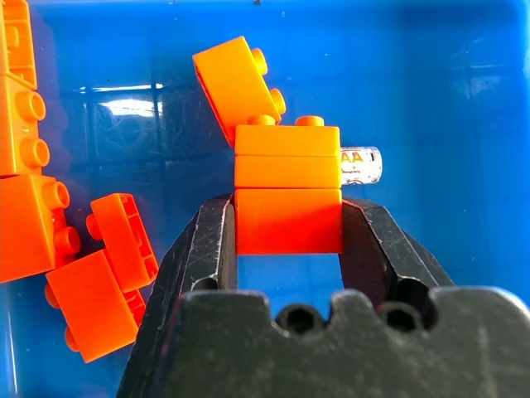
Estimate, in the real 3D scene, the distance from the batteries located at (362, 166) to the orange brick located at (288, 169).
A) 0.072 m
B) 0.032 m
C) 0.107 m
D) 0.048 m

B)

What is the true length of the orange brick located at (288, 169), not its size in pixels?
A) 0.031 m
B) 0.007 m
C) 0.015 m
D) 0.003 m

A)

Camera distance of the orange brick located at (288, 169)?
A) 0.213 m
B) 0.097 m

B)

